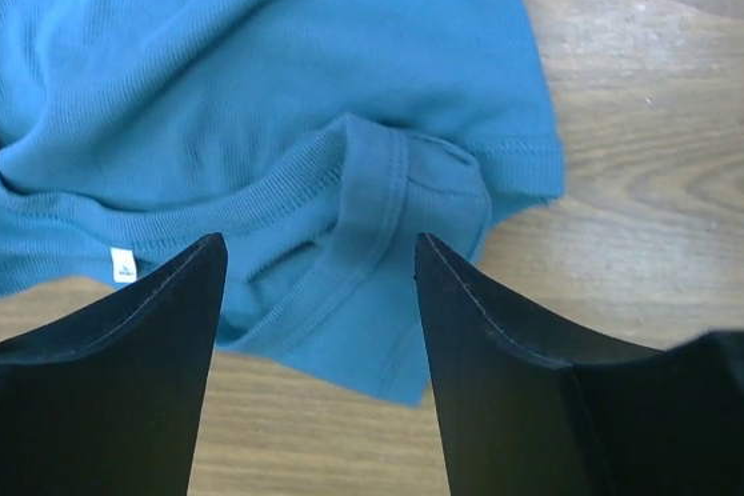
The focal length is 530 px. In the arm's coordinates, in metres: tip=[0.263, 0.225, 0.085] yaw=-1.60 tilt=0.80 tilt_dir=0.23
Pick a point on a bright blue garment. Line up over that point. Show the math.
Bright blue garment: pixel (275, 52)
Where the gripper would land: (343, 228)
Error right in the image ≈ -0.029 m
Error up in the image ≈ 0.061 m
Image right, in the arm's axes = (cos(yaw), sin(yaw)) = (cos(-1.60), sin(-1.60)) = (-0.029, -1.000)
Image up, in the arm's axes = (-sin(yaw), cos(yaw)) = (1.000, -0.029)
Move = error right · image right + error up · image up = -0.029 · (-0.029, -1.000) + 0.061 · (1.000, -0.029) = (0.062, 0.027) m
Target = tip + move = (0.263, 0.225) + (0.062, 0.027) = (0.325, 0.252) m
Distance to move = √(0.062² + 0.027²) = 0.068 m
Lined up already (within 0.02 m)? 0.068 ≥ 0.02, so no
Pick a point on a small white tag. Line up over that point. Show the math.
Small white tag: pixel (120, 256)
Where the gripper would land: (343, 228)
Error right in the image ≈ -0.109 m
Error up in the image ≈ -0.022 m
Image right, in the arm's axes = (cos(yaw), sin(yaw)) = (cos(-1.60), sin(-1.60)) = (-0.029, -1.000)
Image up, in the arm's axes = (-sin(yaw), cos(yaw)) = (1.000, -0.029)
Move = error right · image right + error up · image up = -0.109 · (-0.029, -1.000) + (-0.022) · (1.000, -0.029) = (-0.019, 0.110) m
Target = tip + move = (0.263, 0.225) + (-0.019, 0.110) = (0.244, 0.335) m
Distance to move = √((-0.019)² + 0.110²) = 0.112 m
Lined up already (within 0.02 m)? 0.112 ≥ 0.02, so no
